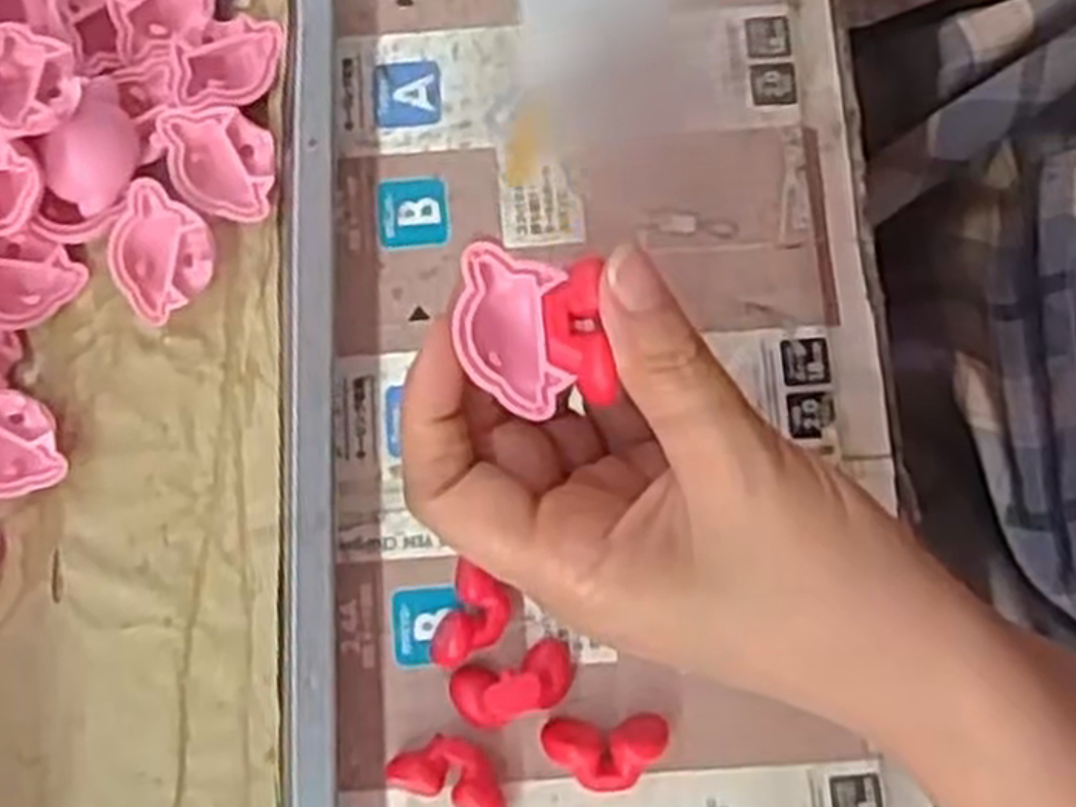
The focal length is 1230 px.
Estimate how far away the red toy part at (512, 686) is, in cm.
31.9
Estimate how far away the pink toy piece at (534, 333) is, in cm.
26.3
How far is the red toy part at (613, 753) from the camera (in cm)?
31.5
